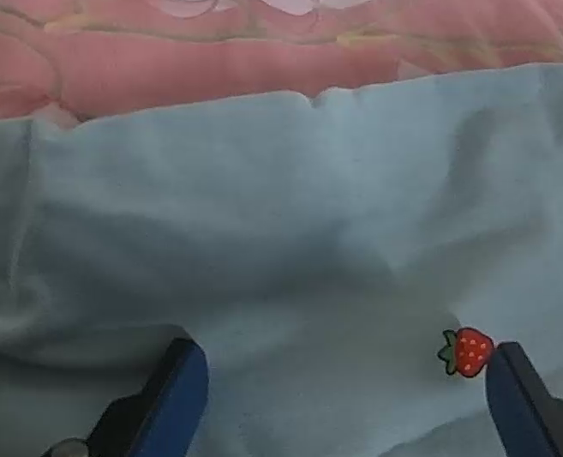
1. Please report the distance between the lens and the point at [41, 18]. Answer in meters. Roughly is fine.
0.14 meters
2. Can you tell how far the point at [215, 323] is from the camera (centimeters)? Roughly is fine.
12 centimeters
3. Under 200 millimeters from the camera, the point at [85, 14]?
Yes
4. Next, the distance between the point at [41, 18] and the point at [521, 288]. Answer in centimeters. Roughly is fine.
16 centimeters
